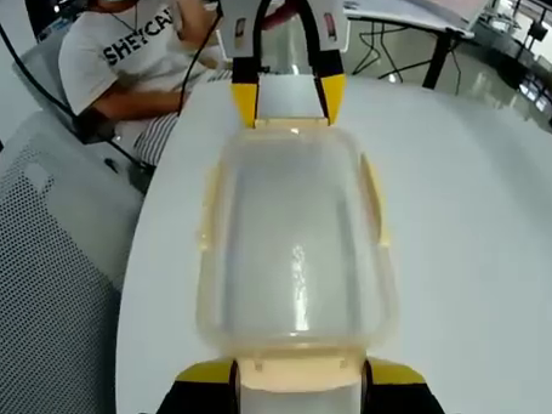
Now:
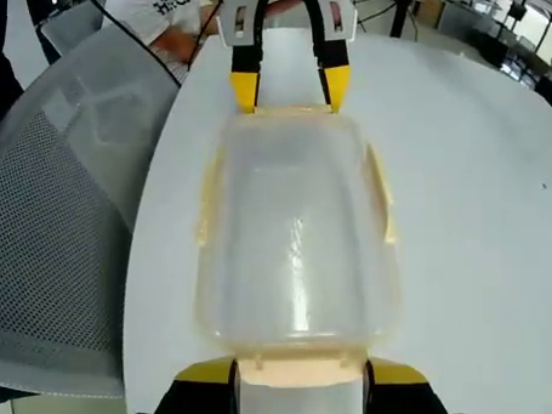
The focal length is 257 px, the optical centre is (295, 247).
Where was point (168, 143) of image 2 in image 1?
[129, 333]
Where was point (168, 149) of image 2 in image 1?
[130, 346]
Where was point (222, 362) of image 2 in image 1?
on the gripper
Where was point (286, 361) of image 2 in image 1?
moved
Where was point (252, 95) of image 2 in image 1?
moved
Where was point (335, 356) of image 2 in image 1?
moved
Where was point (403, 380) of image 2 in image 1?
on the gripper
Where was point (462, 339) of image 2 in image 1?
out of view
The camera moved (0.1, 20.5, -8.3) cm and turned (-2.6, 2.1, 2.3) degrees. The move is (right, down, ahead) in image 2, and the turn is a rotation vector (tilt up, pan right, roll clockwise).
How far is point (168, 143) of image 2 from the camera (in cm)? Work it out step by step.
Same point in image 1: (129, 333)
Lens distortion: too large to triangulate
Depth ~ 27.1 cm
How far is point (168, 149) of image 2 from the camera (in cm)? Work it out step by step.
Same point in image 1: (130, 346)
Lens distortion: too large to triangulate
Depth ~ 26.6 cm
